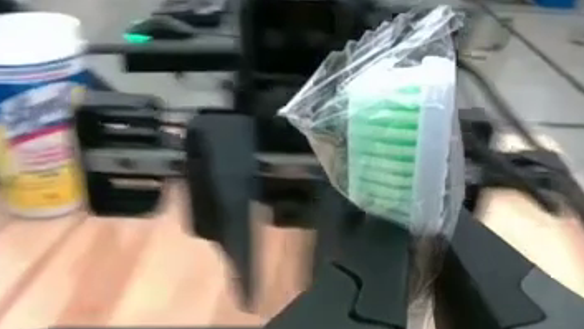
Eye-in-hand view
Looking through the camera, the point at (10, 152) is about 61.1 cm away.
Looking through the camera, the point at (149, 141) is about 24.9 cm away.
Looking through the camera, the point at (292, 129) is about 23.7 cm away.
